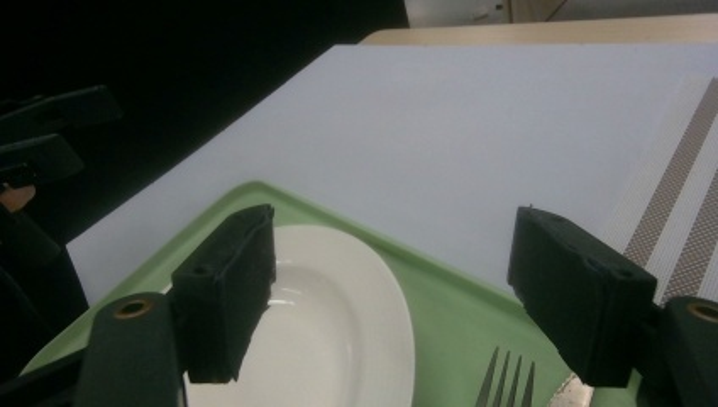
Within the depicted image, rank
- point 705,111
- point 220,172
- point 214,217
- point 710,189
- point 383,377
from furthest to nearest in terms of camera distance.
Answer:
point 220,172
point 214,217
point 705,111
point 710,189
point 383,377

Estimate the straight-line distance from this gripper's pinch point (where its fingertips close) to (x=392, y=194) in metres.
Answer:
0.203

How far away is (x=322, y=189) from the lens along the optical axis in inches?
13.97

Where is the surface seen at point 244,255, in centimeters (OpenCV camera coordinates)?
(-2.3, 1.1, 7.5)

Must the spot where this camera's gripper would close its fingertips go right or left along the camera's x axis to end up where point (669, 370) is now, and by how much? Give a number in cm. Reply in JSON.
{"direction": "right", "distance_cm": 4.0}

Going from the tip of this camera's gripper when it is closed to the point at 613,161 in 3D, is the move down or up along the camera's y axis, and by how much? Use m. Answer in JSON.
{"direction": "up", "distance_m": 0.035}

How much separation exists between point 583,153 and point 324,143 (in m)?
0.251

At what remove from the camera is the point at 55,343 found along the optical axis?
11.86 inches

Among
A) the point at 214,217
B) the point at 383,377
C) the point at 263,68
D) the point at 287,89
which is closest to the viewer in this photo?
the point at 383,377

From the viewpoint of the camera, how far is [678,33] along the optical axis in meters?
0.337

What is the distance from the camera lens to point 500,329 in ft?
0.649

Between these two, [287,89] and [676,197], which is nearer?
[676,197]

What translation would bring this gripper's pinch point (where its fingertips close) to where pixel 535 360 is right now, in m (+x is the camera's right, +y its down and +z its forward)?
(0.079, 0.071, 0.069)

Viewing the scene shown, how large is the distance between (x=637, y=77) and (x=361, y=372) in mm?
324

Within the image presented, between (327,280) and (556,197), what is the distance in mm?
164

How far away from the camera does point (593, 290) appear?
68 mm

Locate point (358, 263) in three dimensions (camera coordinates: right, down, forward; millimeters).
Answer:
(0, 37, 227)

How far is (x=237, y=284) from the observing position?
72mm

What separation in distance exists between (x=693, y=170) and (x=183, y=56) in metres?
0.869

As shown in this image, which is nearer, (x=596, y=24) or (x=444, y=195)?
(x=444, y=195)

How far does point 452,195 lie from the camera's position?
28.7cm

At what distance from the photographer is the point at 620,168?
24.7cm

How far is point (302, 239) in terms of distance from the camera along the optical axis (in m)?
0.258

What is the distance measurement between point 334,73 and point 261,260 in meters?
0.503

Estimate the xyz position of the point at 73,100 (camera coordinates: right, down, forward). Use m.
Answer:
(-0.208, -0.075, 0.267)

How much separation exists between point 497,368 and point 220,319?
16.4 cm
